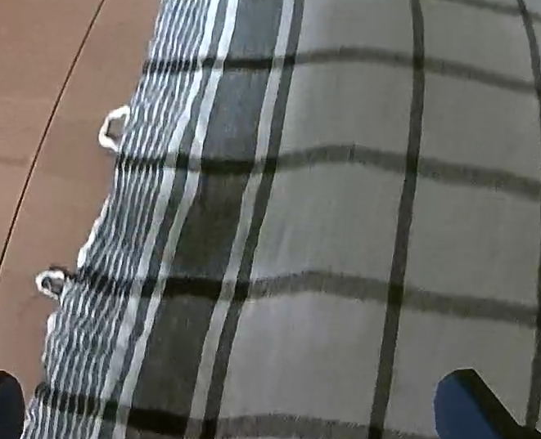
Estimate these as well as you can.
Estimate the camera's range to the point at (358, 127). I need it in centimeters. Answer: I'd estimate 20.5 cm.
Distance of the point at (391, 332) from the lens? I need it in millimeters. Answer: Roughly 176 mm from the viewpoint.
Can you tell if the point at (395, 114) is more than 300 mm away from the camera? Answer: No
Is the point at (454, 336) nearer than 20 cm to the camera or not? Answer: Yes
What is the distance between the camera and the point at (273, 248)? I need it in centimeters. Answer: I'd estimate 19.1 cm.
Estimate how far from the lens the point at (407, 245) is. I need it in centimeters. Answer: It's roughly 18.7 cm from the lens.
